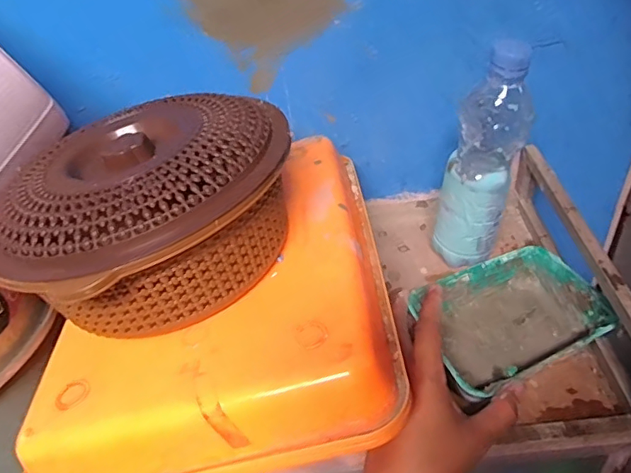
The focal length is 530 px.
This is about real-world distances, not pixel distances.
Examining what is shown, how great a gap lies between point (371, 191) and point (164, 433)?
39.8 cm

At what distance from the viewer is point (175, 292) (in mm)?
349

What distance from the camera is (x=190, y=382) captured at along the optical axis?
33.9 cm

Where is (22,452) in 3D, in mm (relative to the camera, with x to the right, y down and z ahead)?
(-188, 139, 344)

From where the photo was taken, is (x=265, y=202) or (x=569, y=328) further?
(x=569, y=328)

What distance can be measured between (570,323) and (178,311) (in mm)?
356

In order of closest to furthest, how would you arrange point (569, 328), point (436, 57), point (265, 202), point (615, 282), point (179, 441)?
point (179, 441) → point (265, 202) → point (615, 282) → point (569, 328) → point (436, 57)

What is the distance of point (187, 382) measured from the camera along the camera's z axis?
34.0 cm

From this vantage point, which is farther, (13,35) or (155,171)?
(13,35)

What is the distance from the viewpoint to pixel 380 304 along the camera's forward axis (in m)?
0.408

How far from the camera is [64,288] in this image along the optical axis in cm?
30.8

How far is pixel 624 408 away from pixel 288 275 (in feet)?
0.981

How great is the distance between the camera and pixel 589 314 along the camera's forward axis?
47.4 centimetres

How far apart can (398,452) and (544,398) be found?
0.528 ft

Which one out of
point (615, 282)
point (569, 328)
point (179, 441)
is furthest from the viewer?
point (569, 328)

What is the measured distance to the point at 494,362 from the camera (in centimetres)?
46.6

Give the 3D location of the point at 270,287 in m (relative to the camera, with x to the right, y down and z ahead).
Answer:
(-0.033, 0.037, 0.390)

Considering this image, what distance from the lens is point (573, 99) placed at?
56.8 centimetres

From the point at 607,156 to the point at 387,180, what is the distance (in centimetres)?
26.7

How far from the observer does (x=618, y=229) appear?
710mm

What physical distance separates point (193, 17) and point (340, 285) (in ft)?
0.995

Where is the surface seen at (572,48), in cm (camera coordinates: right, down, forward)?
(26.3, -19.2, 52.9)

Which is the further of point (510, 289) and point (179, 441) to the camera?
point (510, 289)
